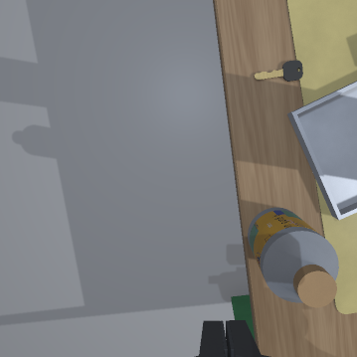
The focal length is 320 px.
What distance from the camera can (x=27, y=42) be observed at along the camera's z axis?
39.58 inches

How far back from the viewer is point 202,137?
3.290ft

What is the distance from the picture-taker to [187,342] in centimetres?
109.6

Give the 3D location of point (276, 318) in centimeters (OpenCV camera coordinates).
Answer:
(12.2, 17.5, 39.4)

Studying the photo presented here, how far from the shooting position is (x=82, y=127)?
1027 mm

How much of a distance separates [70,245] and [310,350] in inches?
34.07

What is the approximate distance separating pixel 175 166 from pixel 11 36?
64.6 cm

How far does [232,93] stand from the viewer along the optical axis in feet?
1.19

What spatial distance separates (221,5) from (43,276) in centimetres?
104.6

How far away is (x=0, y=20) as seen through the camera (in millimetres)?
1003

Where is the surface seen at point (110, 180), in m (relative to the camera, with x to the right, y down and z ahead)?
(-0.219, 0.006, 1.042)

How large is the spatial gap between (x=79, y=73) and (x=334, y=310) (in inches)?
36.80

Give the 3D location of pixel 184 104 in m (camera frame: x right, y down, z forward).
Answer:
(0.019, -0.230, 0.994)

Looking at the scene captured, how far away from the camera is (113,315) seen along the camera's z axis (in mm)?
1103

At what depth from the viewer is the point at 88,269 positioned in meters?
1.09

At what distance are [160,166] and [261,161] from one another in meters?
0.67

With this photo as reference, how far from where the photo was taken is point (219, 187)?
101.9 cm
